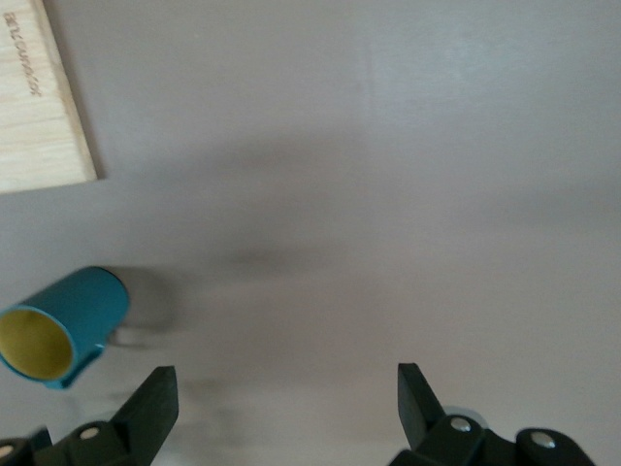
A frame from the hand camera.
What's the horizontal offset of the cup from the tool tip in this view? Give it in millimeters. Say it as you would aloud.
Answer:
Two hundred seven millimetres left
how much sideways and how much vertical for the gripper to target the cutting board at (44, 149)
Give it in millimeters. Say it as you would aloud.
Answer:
Two hundred fifty-five millimetres left and one hundred nineteen millimetres up
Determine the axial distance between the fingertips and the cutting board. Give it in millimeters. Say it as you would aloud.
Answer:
Two hundred twenty-five millimetres
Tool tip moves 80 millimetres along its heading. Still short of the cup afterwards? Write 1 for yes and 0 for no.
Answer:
1
